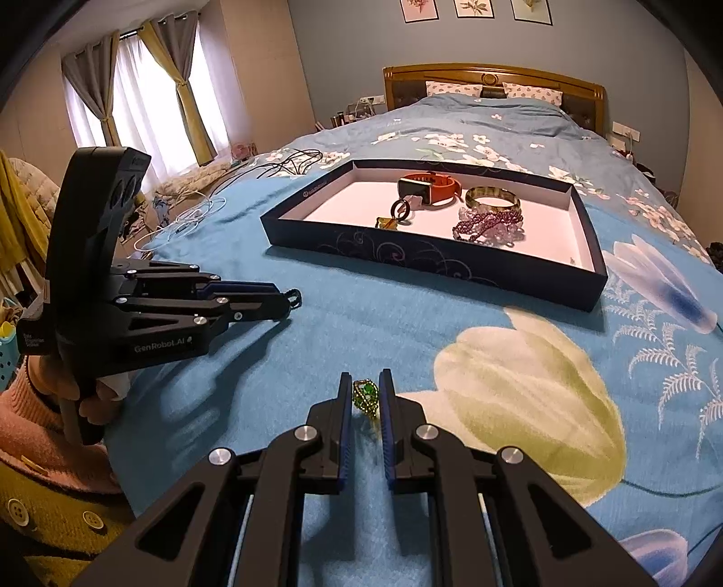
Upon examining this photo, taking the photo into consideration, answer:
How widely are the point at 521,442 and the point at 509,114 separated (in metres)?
1.87

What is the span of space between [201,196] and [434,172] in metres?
2.17

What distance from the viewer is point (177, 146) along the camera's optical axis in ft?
5.70

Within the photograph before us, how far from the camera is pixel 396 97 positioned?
6.019 ft

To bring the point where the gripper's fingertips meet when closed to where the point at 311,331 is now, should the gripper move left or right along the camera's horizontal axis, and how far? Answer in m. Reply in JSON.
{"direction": "left", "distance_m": 0.035}

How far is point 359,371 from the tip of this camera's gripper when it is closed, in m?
0.02

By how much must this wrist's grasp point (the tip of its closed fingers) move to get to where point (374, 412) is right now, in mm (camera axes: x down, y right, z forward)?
(12, 4, 0)

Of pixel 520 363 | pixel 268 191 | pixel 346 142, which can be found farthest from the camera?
pixel 346 142

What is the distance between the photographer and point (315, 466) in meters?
0.07

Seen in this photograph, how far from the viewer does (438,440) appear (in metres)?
0.07

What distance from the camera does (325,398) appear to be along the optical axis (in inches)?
5.61

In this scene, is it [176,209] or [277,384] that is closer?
[277,384]

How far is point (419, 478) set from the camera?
0.219ft

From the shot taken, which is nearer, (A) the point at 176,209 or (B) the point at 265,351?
(B) the point at 265,351

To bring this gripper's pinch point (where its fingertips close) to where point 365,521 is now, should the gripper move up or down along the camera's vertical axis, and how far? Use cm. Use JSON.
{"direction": "down", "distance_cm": 5.2}

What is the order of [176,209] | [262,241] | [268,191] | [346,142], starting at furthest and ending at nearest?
[176,209] > [346,142] > [268,191] > [262,241]

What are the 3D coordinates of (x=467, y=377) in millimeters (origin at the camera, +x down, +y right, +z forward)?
(34, 55, 136)

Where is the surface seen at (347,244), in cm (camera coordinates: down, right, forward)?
(-5.5, -1.3, 22.1)

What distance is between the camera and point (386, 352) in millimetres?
157

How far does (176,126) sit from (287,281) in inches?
105.93

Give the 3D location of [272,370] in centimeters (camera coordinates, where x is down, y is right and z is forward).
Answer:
(3.5, -5.6, 16.1)

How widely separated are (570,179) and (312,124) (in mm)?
2800

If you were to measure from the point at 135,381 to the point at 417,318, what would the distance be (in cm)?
23.1

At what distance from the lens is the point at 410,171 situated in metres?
0.33

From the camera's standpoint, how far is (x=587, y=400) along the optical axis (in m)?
0.11

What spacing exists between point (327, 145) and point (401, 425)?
1.24 meters
